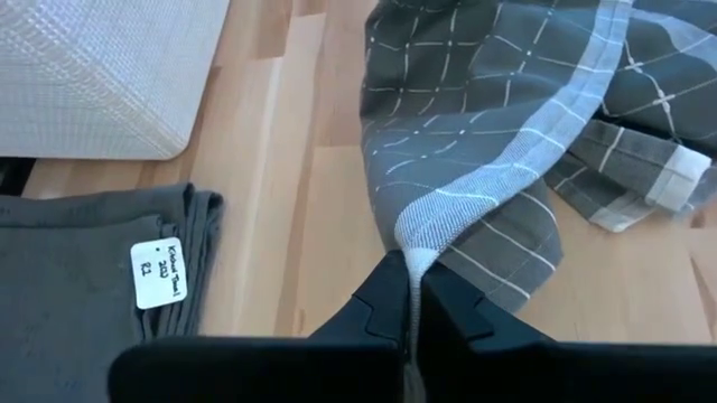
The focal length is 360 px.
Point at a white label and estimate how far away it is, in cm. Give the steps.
Location: (158, 259)
Edges: (155, 240), (163, 305)
Size in the image = √((163 − 155)² + (305 − 240)²) = 65 px
True size ≈ 5.0 cm
Depth = focal length × true size / size in the image = 360 × 5.0 / 65 = 27.7 cm
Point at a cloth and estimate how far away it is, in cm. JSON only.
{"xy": [73, 320], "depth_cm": 28.3}
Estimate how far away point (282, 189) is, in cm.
31.3
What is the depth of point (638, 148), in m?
0.228
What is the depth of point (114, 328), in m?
0.270
